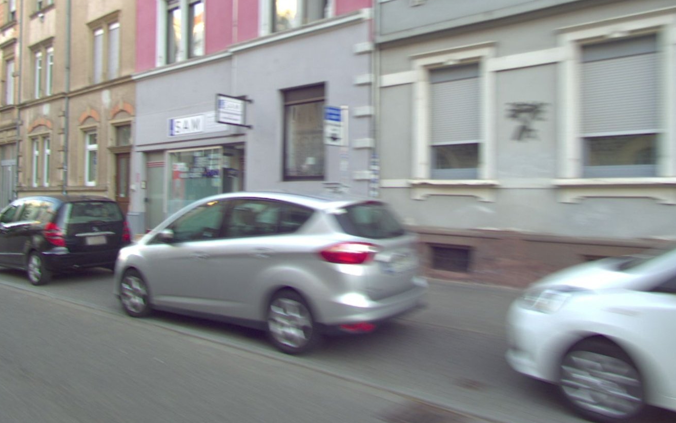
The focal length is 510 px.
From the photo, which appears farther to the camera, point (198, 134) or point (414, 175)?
point (198, 134)

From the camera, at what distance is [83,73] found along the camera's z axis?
17651 millimetres

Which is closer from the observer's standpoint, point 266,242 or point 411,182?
point 266,242

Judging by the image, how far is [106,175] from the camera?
54.5 ft

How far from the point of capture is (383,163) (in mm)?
10004

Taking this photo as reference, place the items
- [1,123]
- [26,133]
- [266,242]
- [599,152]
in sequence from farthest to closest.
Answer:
[1,123] → [26,133] → [599,152] → [266,242]

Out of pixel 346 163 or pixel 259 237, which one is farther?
pixel 346 163

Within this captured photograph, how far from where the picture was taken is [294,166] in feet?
39.9

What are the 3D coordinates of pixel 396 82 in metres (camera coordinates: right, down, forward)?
(1.13, -2.39, 9.70)

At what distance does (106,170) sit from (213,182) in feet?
12.5

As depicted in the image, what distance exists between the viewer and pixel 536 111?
8164 mm

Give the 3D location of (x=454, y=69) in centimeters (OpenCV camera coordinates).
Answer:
(213, -251, 924)

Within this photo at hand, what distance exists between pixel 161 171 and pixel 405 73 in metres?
8.55

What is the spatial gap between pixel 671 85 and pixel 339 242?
213 inches

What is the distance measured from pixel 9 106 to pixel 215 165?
46.9ft

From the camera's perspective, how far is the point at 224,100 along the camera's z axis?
11472mm

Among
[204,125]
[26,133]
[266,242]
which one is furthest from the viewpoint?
[26,133]

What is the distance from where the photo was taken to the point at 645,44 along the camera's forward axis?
742 centimetres

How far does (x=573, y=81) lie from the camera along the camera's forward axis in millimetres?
7844

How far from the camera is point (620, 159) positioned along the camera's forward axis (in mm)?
7992

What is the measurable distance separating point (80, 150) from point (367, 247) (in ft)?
53.0

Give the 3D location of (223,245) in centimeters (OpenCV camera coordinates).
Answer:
(-125, 36, 556)

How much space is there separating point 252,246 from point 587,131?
5611mm
